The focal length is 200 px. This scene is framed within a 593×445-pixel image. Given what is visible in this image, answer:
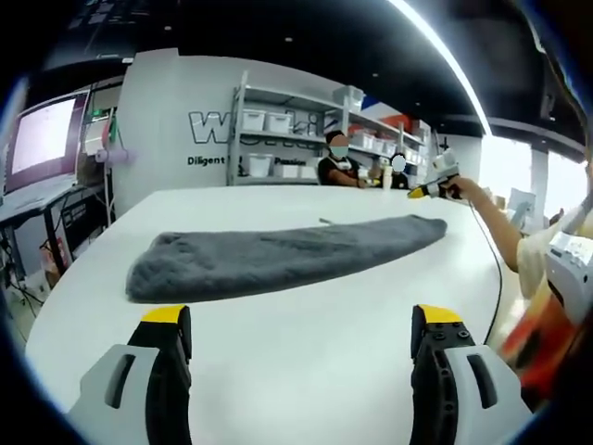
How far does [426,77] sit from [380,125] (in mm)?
1387

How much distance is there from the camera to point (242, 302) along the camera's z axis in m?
0.193

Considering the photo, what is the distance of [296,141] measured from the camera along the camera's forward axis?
9.679 feet

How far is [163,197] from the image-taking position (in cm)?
69.3

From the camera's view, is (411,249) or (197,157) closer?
(411,249)

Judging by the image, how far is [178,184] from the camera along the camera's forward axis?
2256 mm

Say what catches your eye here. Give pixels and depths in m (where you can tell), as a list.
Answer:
- white table [83, 320]
- long grey quilted towel [278, 260]: 0.251 m
- stand [35, 198]

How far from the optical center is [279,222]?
0.468 metres

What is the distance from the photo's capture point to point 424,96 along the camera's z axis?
2874 mm

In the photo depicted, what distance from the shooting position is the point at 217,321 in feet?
0.522

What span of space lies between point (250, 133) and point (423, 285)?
2180mm

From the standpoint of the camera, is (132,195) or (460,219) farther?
(132,195)

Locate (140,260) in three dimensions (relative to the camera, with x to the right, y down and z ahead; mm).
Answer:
(-201, 48, 184)

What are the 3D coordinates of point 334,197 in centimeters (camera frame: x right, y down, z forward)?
(16.4, -11.3, 91.2)

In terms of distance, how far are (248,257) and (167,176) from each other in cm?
262.3

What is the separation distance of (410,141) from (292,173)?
337.1 cm

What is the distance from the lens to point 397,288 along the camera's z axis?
0.229 meters

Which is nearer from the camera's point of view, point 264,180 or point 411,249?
point 411,249
